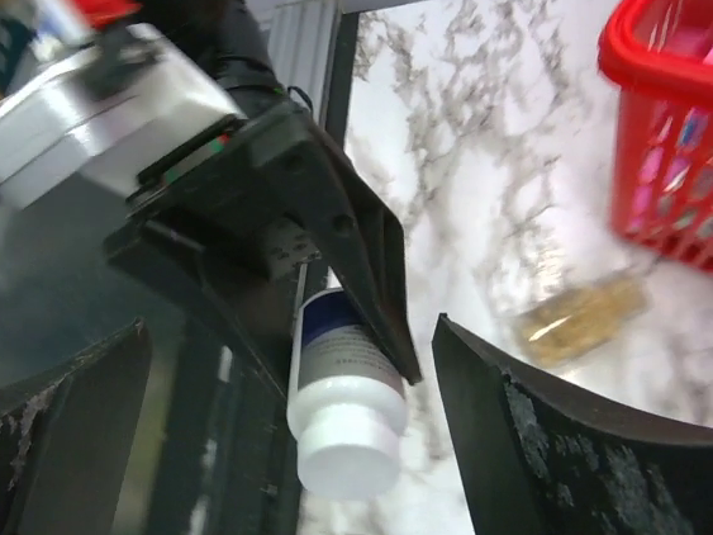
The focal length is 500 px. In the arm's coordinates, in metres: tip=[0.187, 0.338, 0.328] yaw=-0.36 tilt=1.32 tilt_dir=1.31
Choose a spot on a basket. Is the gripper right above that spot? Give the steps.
Basket: at (678, 124)
Spot straight below the gripper: (340, 373)
Gap right in the image ≈ 0.170 m
Gap up in the image ≈ 0.136 m
Image right, in the arm's axes = (cos(yaw), sin(yaw)) = (cos(-0.36), sin(-0.36)) = (0.936, -0.352)
Image up, in the arm's axes = (-sin(yaw), cos(yaw)) = (0.352, 0.936)
Move = gap right × image right + gap up × image up = 0.170 × (0.936, -0.352) + 0.136 × (0.352, 0.936) = (0.207, 0.067) m
New position = tip + move = (0.187, 0.338) + (0.207, 0.067) = (0.394, 0.405) m
Length of the move = √(0.207² + 0.067²) = 0.218 m
Lined up (within 0.02 m)? 0.218 ≥ 0.02, so no
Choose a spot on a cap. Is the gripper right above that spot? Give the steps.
Cap: at (348, 448)
Spot straight below the gripper: (340, 373)
Gap right in the image ≈ 0.003 m
Gap up in the image ≈ -0.029 m
Image right, in the arm's axes = (cos(yaw), sin(yaw)) = (cos(-0.36), sin(-0.36)) = (0.936, -0.352)
Image up, in the arm's axes = (-sin(yaw), cos(yaw)) = (0.352, 0.936)
Move = gap right × image right + gap up × image up = 0.003 × (0.936, -0.352) + (-0.029) × (0.352, 0.936) = (-0.007, -0.028) m
New position = tip + move = (0.187, 0.338) + (-0.007, -0.028) = (0.180, 0.310) m
Length of the move = √((-0.007)² + (-0.028)²) = 0.029 m
Lined up (within 0.02 m)? 0.029 ≥ 0.02, so no
